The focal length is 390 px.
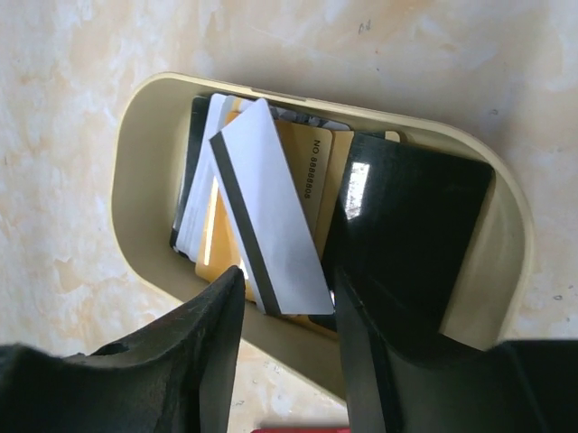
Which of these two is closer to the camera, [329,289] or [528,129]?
[528,129]

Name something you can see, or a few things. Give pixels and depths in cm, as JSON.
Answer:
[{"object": "orange-yellow card", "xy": [311, 171], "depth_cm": 16.6}, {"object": "white card", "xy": [265, 216], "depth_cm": 16.8}, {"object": "tray", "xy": [139, 180], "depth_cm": 21.1}, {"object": "black card", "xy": [405, 216], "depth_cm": 15.2}]

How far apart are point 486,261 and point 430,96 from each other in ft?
0.22

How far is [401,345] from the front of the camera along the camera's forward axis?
0.242 feet

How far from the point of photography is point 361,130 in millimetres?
161

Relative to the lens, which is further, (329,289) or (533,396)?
(329,289)

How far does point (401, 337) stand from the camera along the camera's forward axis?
79 millimetres

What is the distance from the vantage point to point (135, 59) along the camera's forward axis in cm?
25.4

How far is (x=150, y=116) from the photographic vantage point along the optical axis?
20.1 centimetres

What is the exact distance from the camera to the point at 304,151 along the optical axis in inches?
6.52

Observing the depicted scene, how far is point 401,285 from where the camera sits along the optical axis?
0.16 m

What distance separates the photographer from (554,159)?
134 millimetres

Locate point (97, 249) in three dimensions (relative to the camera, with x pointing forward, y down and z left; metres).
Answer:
(0.295, 0.025, 0.143)

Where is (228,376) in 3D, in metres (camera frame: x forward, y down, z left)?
(0.112, 0.046, 0.017)

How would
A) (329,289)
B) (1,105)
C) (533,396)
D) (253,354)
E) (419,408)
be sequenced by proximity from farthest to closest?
(1,105) > (253,354) > (329,289) > (419,408) > (533,396)

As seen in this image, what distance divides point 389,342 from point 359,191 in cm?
9.1

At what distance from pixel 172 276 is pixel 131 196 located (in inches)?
1.92

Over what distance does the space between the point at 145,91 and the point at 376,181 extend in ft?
0.39
